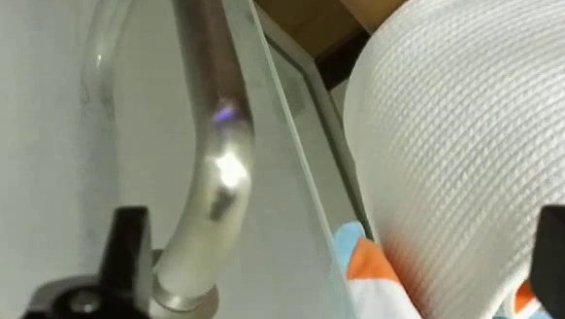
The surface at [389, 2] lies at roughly 73 cm from the camera.
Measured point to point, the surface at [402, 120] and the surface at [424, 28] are 9 cm apart.
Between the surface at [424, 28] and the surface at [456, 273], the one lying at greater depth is the surface at [424, 28].
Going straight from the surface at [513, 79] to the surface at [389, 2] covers 20 cm.
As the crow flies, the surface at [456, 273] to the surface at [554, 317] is 38 cm.
